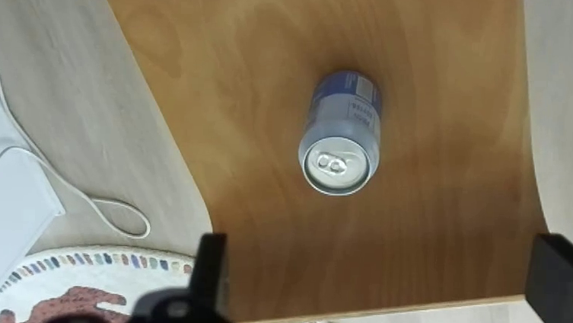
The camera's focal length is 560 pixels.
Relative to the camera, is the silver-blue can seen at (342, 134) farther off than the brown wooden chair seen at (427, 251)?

No

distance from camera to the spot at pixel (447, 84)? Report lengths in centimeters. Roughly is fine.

That's 54 cm.

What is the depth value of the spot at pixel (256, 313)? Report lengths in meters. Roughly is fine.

It's roughly 0.61 m from the lens.

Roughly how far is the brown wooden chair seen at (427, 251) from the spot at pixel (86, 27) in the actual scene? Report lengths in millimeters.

Looks like 809 mm.

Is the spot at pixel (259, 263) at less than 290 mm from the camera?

No

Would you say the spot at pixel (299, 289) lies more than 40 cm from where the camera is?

Yes

